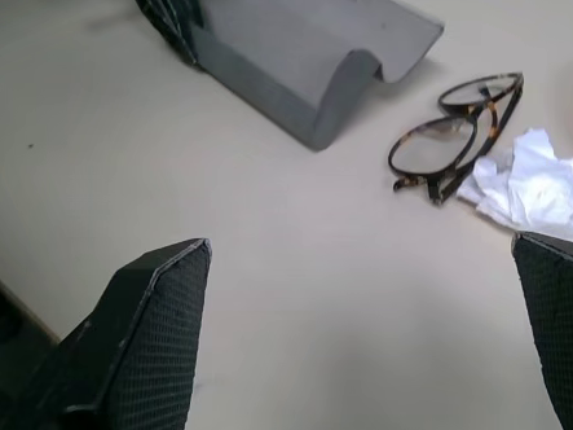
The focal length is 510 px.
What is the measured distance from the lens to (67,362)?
61mm

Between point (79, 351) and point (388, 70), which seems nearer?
point (79, 351)

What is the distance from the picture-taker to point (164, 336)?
7.5cm

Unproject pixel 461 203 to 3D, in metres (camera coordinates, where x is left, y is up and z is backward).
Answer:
(-0.093, 0.006, -0.267)

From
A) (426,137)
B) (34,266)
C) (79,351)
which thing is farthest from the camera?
(426,137)

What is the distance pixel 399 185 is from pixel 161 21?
18.6 centimetres

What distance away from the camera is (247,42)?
0.315m

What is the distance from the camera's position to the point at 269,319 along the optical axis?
0.218 metres

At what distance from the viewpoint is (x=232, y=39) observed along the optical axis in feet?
1.052

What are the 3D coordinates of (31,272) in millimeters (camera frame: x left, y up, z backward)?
(114, -26, -232)

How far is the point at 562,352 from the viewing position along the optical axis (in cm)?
8.0

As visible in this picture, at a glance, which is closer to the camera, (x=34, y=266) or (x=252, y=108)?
(x=34, y=266)

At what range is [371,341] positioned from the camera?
0.692 ft

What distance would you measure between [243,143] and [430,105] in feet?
0.401

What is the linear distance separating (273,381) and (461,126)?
0.195m

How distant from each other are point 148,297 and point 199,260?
2.4cm

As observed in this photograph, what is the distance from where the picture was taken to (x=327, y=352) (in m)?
0.208

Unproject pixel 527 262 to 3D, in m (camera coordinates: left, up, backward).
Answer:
(-0.046, -0.009, -0.095)

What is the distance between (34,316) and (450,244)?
19.2 cm

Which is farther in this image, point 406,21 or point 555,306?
point 406,21

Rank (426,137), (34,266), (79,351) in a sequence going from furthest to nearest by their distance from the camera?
(426,137), (34,266), (79,351)

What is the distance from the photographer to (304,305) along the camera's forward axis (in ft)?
0.733
